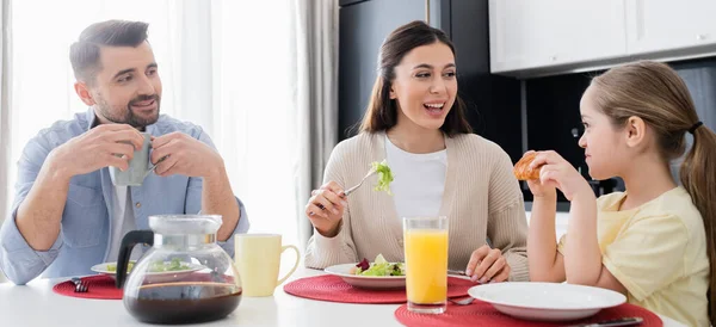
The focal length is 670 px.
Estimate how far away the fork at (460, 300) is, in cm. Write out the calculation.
Endpoints: (450, 302), (474, 299)
Physical size ~ 4.0 cm
Size in pixels = sqrt((474 - 450)**2 + (302 - 299)**2) = 24 px
Distance = focal length * physical size / size in pixels = 670 * 4.0 / 24 = 111.7 cm
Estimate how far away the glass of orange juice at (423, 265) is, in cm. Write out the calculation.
Endpoints: (426, 217), (426, 313)
Physical size ~ 14.6 cm
Size in pixels = 313 - 217 = 96 px
Distance = focal length * physical size / size in pixels = 670 * 14.6 / 96 = 101.9 cm
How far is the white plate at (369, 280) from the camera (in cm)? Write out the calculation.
Endpoints: (325, 268), (405, 287)
Physical size ~ 14.4 cm
Size in pixels = sqrt((405 - 325)**2 + (287 - 268)**2) = 82 px
Distance = focal length * physical size / size in pixels = 670 * 14.4 / 82 = 117.7 cm
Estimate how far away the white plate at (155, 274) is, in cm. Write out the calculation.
Endpoints: (91, 269), (200, 272)
Physical size ~ 15.7 cm
Size in pixels = sqrt((200 - 91)**2 + (272 - 269)**2) = 109 px
Distance = focal length * physical size / size in pixels = 670 * 15.7 / 109 = 96.5 cm
